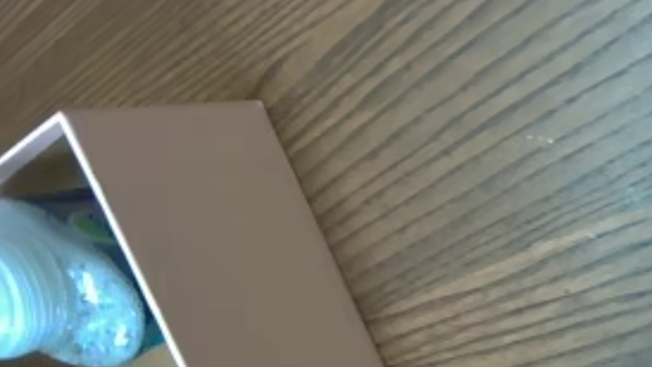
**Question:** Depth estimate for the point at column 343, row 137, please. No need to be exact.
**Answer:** Approx. 342 millimetres.

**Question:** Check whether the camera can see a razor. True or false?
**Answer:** False.

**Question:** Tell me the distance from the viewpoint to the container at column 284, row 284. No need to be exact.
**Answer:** Approx. 319 millimetres.

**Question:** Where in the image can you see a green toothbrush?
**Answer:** Green toothbrush not found.

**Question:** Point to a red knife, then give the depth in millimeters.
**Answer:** Not in this picture.

